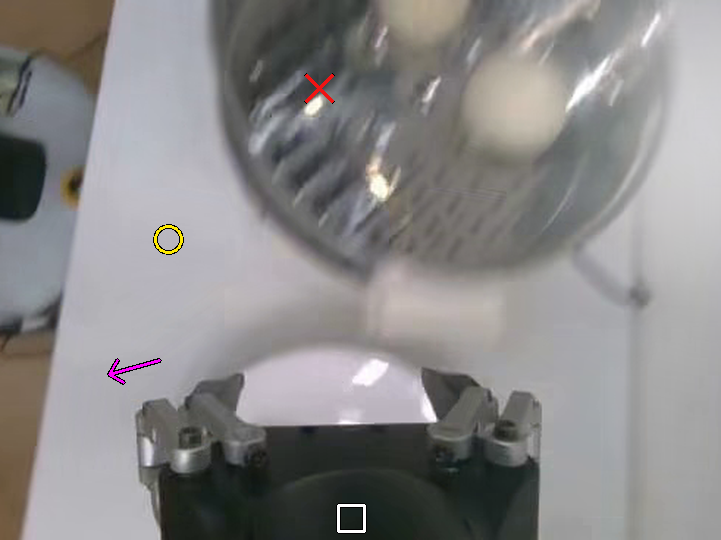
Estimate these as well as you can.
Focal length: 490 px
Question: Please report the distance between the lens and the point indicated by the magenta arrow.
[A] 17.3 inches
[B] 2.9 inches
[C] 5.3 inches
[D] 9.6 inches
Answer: A

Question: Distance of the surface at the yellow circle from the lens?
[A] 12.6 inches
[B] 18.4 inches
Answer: B

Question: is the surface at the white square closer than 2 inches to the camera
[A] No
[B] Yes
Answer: A

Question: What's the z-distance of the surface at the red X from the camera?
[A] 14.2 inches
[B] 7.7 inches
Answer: A

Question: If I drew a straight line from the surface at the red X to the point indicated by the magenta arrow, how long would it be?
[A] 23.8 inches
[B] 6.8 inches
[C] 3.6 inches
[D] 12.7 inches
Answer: D

